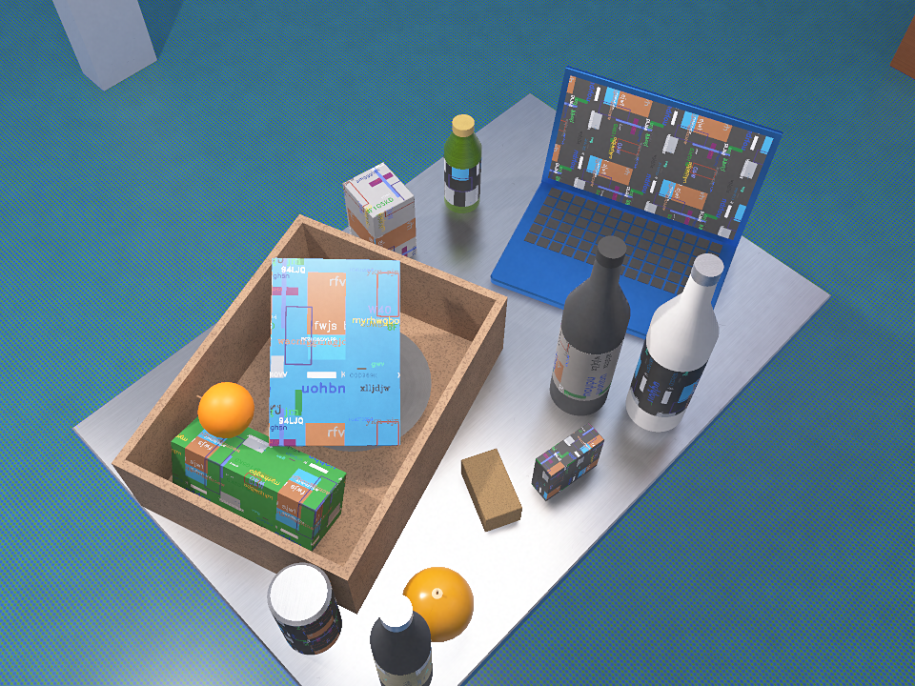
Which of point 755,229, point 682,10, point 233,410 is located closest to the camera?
point 233,410

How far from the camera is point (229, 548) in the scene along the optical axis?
3.613ft

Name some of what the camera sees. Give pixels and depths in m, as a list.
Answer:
- bottle (462,167): 1.307 m
- can (305,608): 0.950 m

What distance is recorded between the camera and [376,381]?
110.7 centimetres

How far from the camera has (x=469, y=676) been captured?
1.042 metres

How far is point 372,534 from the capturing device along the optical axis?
3.264 ft

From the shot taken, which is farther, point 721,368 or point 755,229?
point 755,229

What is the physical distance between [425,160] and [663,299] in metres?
1.403

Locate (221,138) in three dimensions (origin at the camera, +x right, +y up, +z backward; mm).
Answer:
(-657, 569, -2612)

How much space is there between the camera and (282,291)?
1.107m

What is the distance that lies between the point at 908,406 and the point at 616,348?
4.558ft

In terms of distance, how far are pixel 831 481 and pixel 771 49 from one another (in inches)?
55.86

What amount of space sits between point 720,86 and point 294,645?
2.239 metres

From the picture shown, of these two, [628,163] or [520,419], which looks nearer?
[520,419]

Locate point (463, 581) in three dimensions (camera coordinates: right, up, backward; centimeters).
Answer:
(0.7, -26.2, -103.0)

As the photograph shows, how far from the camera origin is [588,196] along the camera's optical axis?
1.394m

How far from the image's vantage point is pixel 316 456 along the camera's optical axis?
1.172 meters

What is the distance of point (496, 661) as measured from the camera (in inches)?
72.97
